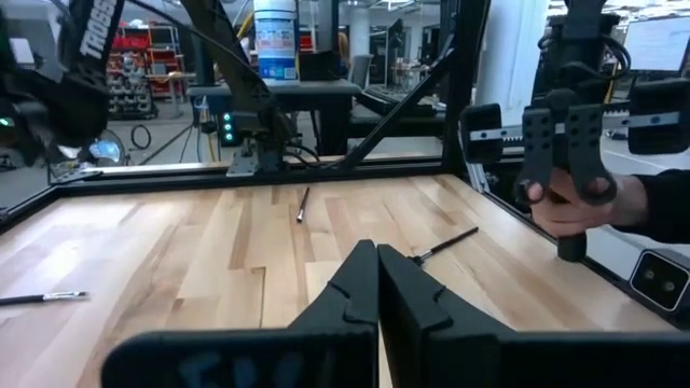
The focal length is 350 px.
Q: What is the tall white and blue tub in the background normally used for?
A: Holding cleaning wipes
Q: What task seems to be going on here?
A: Picking up items from a table
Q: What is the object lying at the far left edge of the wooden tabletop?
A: It is a thin brush with a dark handle.
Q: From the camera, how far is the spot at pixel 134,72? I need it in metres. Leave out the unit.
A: 4.073
